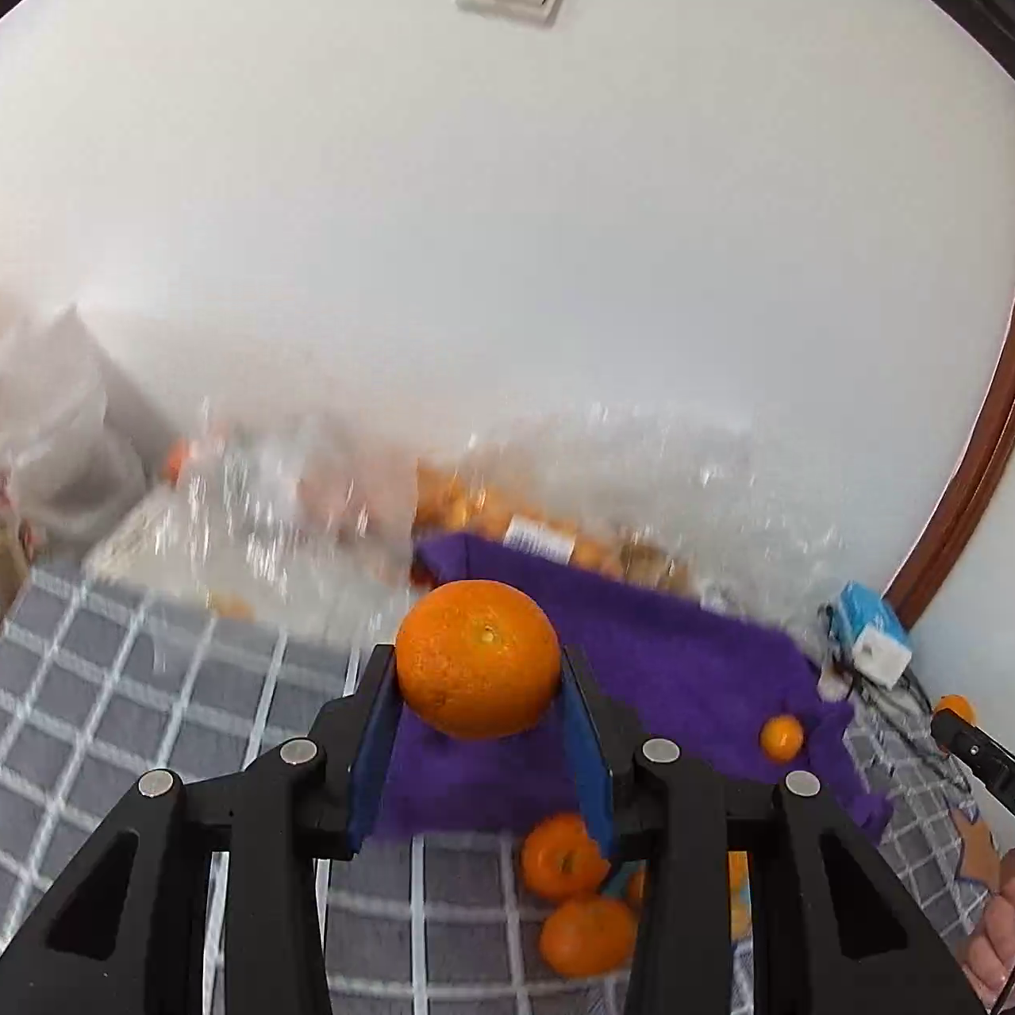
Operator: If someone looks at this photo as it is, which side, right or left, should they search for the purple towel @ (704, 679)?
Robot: right
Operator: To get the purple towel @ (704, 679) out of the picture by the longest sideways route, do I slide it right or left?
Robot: left
